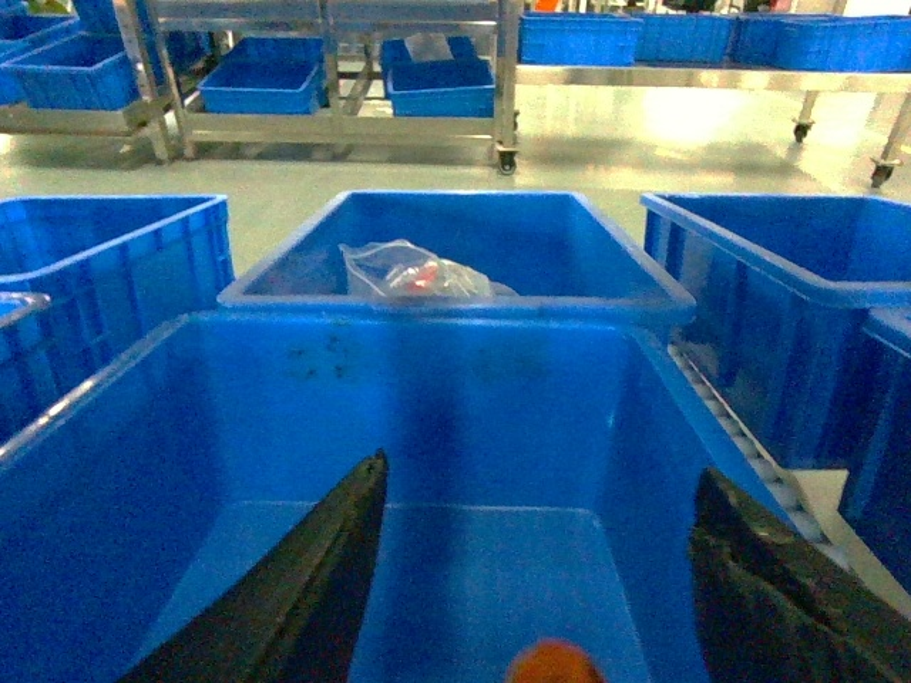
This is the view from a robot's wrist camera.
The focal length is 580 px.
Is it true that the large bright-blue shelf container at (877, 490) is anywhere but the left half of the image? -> Yes.
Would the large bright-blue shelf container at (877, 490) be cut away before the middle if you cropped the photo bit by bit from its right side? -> Yes.
